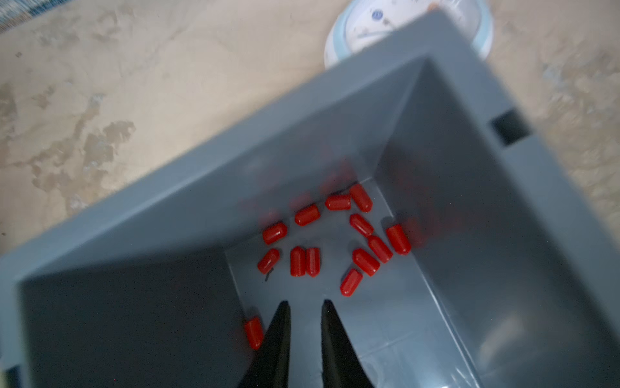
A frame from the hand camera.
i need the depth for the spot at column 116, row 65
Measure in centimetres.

Its depth is about 24.3cm.

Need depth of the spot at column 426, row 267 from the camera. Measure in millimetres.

Estimated at 146mm.

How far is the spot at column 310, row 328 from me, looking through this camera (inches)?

The camera is 3.0in from the spot at column 310, row 328.

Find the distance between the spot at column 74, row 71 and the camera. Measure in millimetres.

252mm, roughly.

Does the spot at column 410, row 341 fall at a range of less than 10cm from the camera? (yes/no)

no

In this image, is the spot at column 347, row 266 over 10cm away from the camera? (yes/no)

yes

